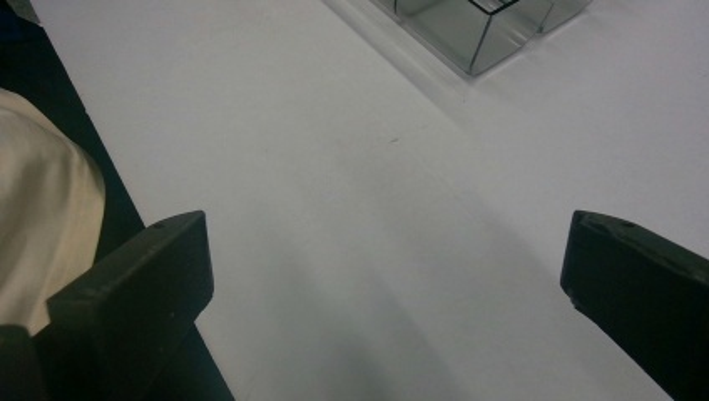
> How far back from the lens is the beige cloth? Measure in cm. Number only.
16.1
